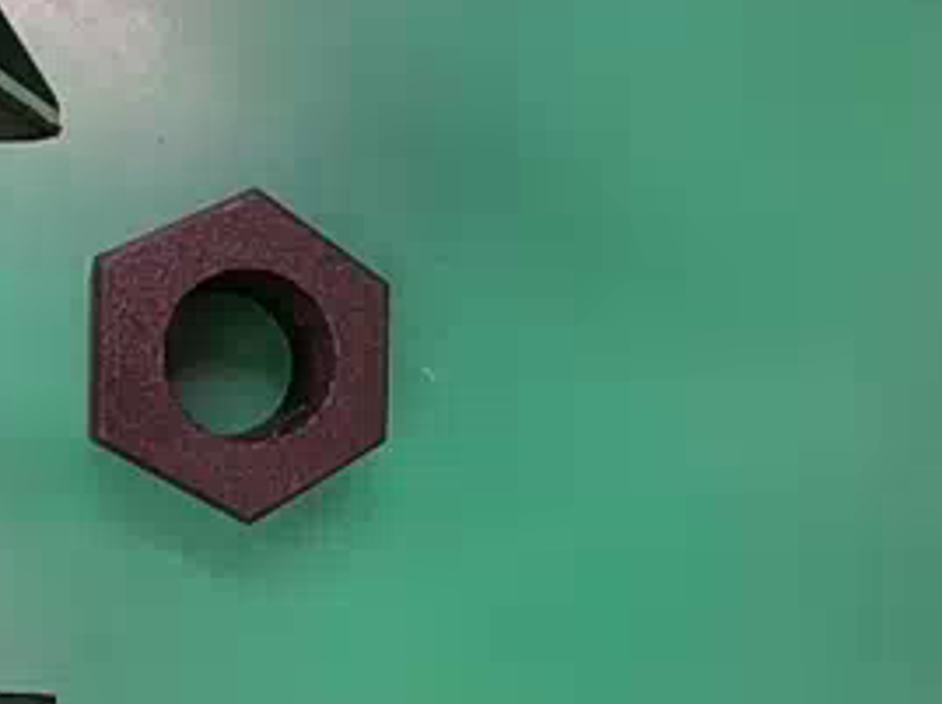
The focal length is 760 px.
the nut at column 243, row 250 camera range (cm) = 22
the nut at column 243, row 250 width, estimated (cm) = 8
